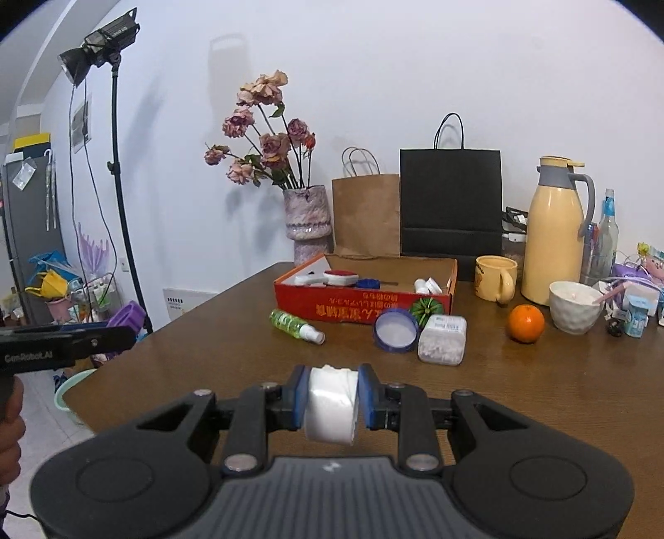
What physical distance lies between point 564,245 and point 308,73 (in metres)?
0.866

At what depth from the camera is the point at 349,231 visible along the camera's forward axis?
87.0 cm

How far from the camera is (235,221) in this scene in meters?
1.097

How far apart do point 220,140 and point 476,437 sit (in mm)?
1208

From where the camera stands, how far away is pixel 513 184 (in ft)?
2.266

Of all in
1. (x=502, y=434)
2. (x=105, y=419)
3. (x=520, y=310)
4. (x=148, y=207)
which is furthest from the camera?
(x=148, y=207)

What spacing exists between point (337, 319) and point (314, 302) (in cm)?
5.1

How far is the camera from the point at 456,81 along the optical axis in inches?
25.11

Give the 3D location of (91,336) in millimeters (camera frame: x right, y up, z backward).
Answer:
(-156, -24, -152)

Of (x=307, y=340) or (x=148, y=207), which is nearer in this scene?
(x=307, y=340)

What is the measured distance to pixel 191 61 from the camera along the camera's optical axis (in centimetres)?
89.4

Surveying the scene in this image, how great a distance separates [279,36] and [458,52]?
59.0cm

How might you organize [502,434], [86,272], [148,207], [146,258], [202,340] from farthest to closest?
[86,272]
[146,258]
[148,207]
[202,340]
[502,434]

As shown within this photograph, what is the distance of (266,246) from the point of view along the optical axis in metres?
1.082

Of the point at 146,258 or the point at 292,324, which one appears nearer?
the point at 292,324

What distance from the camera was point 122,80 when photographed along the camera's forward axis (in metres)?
1.058

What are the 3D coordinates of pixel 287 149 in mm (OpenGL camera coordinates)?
(-120, 389, -726)

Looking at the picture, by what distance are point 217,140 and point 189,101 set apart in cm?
26.5

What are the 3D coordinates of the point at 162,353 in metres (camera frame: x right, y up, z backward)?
(-0.315, -0.101, -0.501)

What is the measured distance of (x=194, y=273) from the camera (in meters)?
1.293

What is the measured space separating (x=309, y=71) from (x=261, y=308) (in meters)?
0.753

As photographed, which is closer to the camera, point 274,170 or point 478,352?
point 478,352

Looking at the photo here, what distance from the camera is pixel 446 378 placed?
1.263 ft
